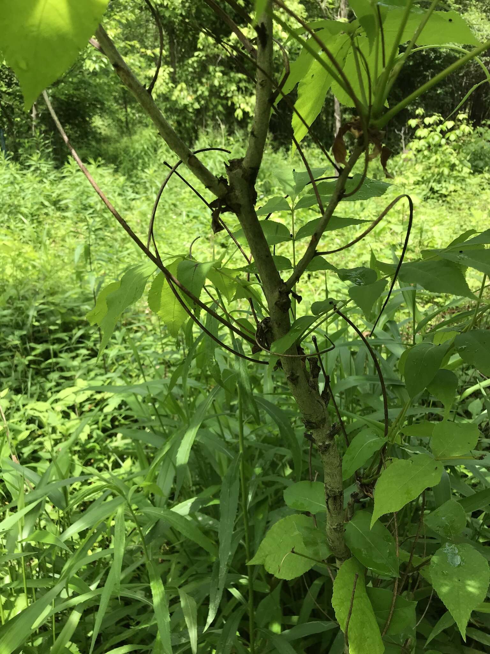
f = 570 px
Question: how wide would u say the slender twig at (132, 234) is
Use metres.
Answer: 0.005 metres.

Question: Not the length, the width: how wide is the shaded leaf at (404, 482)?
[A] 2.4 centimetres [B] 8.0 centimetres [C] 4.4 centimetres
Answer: C

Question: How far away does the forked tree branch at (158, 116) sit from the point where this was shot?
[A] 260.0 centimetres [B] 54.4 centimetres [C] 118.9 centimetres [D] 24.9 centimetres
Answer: B

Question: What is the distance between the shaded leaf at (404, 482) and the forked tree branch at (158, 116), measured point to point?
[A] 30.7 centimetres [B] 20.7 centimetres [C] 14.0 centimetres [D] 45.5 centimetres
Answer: D

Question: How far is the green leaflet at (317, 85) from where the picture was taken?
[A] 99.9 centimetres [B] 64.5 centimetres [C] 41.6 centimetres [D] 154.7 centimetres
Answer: B

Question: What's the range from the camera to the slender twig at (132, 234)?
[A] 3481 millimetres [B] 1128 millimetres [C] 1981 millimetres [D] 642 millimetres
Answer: D

